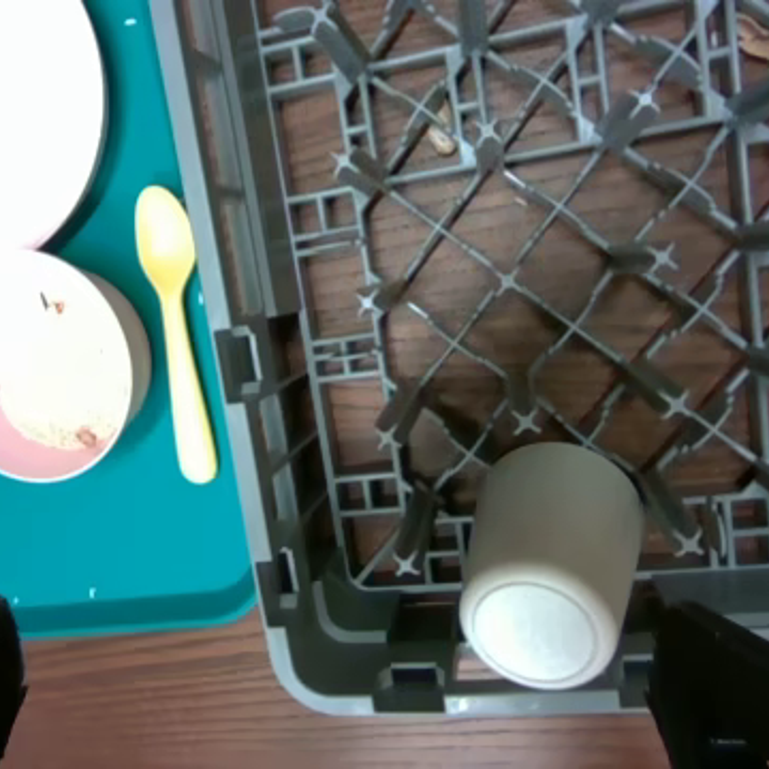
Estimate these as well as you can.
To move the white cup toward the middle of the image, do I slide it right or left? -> left
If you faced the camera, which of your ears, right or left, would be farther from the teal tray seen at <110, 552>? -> left
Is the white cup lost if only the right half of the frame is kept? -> no
